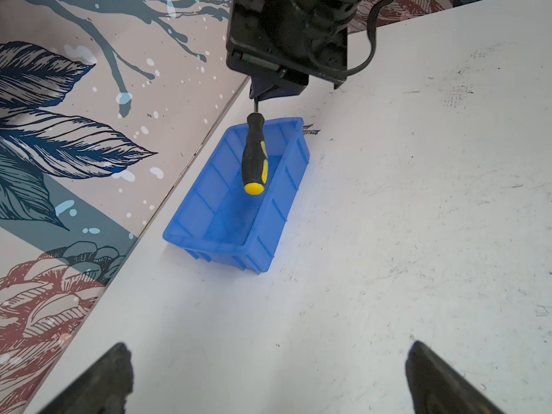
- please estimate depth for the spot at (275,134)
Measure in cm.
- 39.9 cm
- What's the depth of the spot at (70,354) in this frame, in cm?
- 37.2 cm
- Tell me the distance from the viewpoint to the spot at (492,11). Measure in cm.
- 43.7 cm
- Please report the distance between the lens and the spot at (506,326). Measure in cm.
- 21.4 cm
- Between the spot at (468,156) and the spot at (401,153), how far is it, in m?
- 0.068 m
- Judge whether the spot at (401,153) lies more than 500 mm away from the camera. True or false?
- false
